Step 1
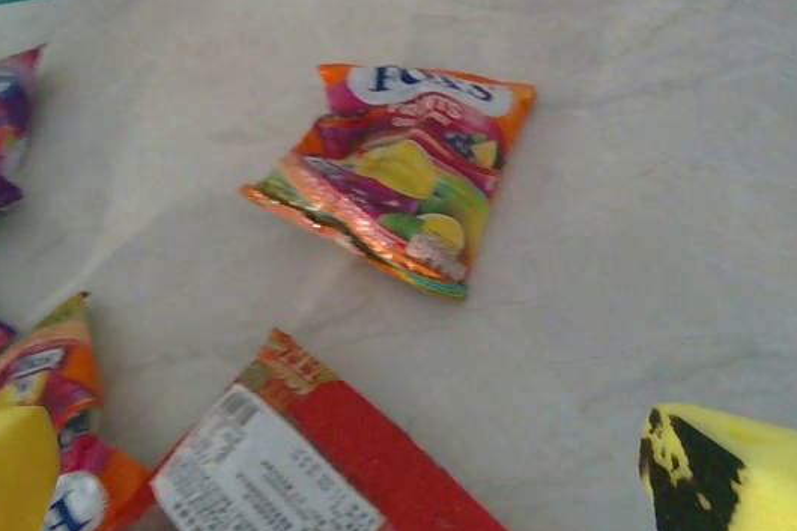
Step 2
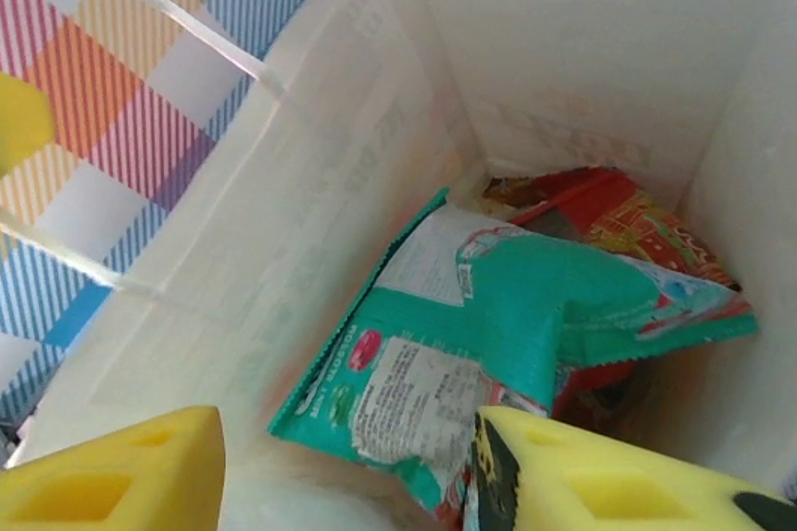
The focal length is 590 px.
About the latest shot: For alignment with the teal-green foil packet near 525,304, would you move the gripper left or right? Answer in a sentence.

To center on the teal-green foil packet near 525,304, the arm must translate right.

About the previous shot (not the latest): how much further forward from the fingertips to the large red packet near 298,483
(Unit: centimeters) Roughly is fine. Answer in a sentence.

Along the tool axis, the large red packet near 298,483 sits beyond the tool tip by 11 centimeters.

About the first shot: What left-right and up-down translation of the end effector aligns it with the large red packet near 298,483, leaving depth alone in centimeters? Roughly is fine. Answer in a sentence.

Depth aside, aligning with the large red packet near 298,483 needs a move of 2 centimeters left and 14 centimeters down.

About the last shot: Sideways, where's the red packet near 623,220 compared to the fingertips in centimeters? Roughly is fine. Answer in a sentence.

Taken left-right from the claw, the red packet near 623,220 is located 11 centimeters right.

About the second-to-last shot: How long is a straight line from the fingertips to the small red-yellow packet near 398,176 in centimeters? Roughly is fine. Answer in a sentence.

Measured from the fingertips, the small red-yellow packet near 398,176 is 22 centimeters away.

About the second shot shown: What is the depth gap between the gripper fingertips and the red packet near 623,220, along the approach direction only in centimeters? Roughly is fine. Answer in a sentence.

Depth-wise, along the approach, the red packet near 623,220 lies in front of the fingers by 14 centimeters.

